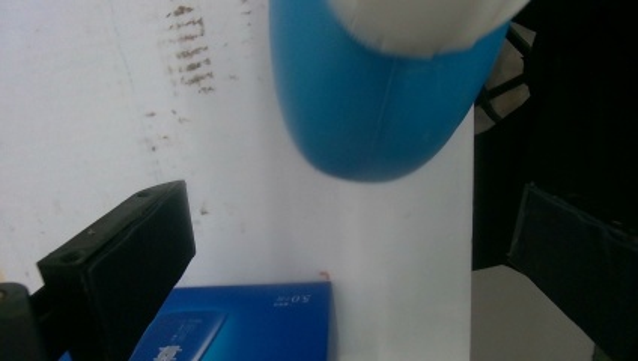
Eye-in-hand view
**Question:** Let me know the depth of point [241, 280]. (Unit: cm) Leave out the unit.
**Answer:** 33.9

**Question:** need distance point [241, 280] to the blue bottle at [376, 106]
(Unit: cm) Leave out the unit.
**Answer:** 25.2

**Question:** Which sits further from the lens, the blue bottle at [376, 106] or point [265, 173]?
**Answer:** point [265, 173]

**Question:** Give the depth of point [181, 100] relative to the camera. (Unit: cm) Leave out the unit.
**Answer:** 29.3

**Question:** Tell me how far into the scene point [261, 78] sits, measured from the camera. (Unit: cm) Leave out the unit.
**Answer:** 28.3

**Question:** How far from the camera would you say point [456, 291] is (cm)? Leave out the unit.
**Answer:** 32.6

